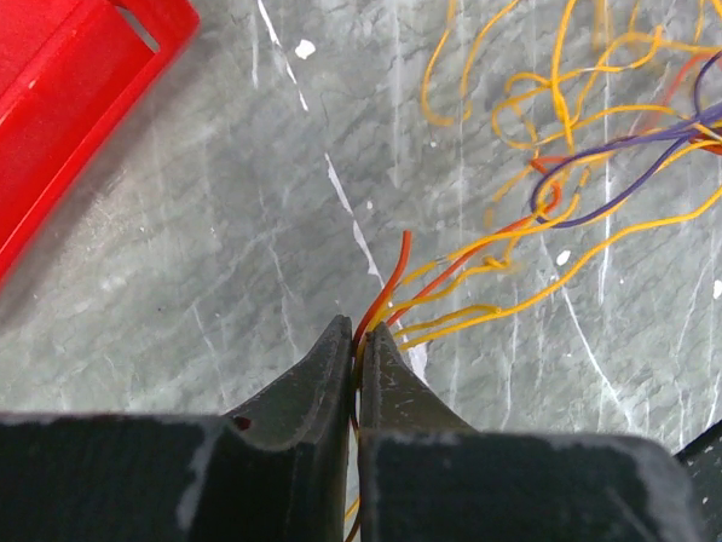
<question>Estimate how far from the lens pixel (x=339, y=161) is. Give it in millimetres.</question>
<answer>The camera is 197 millimetres from pixel (x=339, y=161).</answer>
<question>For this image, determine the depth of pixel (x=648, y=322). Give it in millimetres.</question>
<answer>Estimated at 257 millimetres.</answer>
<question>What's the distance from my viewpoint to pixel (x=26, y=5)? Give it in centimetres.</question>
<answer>15.9 centimetres or so.</answer>
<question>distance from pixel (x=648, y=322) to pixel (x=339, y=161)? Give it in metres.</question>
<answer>Straight line: 0.178 metres.</answer>
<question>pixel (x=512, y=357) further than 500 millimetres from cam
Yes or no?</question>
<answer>No</answer>
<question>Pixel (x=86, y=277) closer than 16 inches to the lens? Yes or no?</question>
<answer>Yes</answer>
